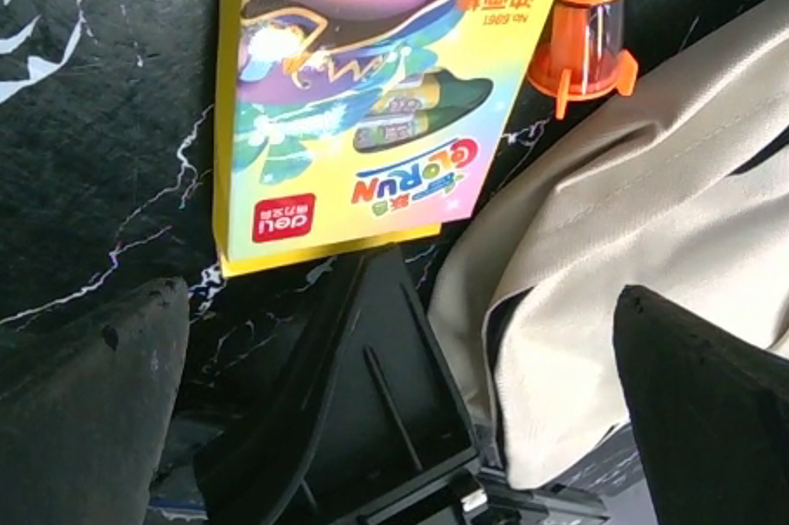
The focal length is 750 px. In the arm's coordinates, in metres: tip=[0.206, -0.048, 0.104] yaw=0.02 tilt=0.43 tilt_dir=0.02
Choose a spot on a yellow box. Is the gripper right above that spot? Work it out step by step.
Yellow box: pixel (357, 7)
Spot straight below the gripper: (282, 80)
Gap right in the picture ≈ 0.020 m
Gap up in the picture ≈ 0.017 m
Picture right, in the arm's axes = (cos(yaw), sin(yaw)) = (cos(0.02), sin(0.02)) = (1.000, 0.020)
Picture up, in the arm's axes = (-sin(yaw), cos(yaw)) = (-0.020, 1.000)
Move = gap right * picture right + gap up * picture up = 0.020 * (1.000, 0.020) + 0.017 * (-0.020, 1.000) = (0.020, 0.017) m
New position = tip + move = (0.206, -0.048) + (0.020, 0.017) = (0.226, -0.031) m
Distance to move = sqrt(0.020^2 + 0.017^2) = 0.026 m
Lined up (within 0.02 m)? 0.026 >= 0.02, so no
